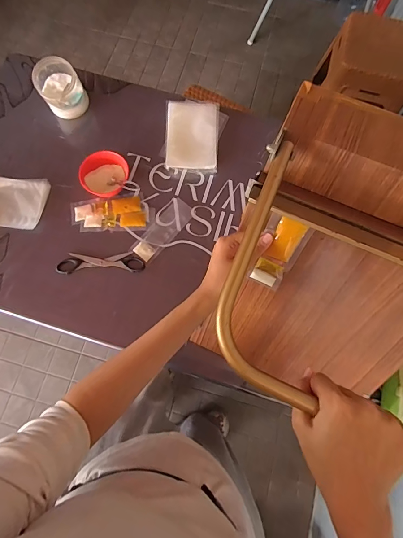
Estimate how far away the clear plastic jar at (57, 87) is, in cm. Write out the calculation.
Edge pixels: (39, 59), (81, 115)
Actual size across the view: about 15.9 cm
Apparent size = sqrt((81 - 39)^2 + (115 - 59)^2) = 70 px
Focal length: about 330 px
Depth = focal length * actual size / apparent size = 330 * 15.9 / 70 = 75.0 cm
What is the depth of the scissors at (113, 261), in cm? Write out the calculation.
Edge pixels: (56, 265), (145, 262)
Actual size across the view: about 18.2 cm
Apparent size = sqrt((145 - 56)^2 + (265 - 262)^2) = 89 px
Depth = focal length * actual size / apparent size = 330 * 18.2 / 89 = 67.5 cm
